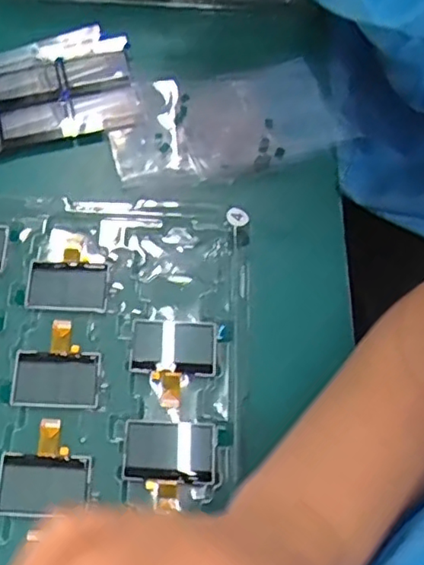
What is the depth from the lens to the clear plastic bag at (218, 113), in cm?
38.8
